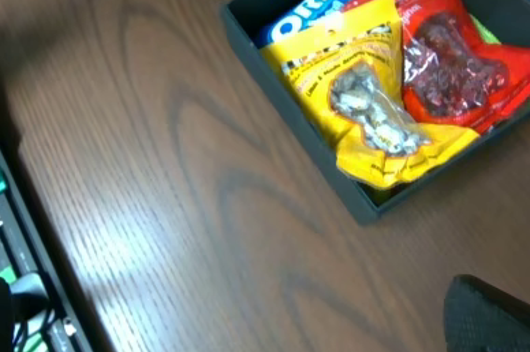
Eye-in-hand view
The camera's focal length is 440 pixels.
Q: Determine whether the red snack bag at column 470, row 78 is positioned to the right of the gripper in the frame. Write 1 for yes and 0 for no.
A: 1
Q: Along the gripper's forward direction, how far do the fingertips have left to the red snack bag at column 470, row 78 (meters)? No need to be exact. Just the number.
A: 0.24
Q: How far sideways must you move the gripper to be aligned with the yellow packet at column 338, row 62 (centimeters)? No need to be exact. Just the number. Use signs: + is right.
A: 8
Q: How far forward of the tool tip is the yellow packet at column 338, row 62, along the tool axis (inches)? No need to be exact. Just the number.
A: 10
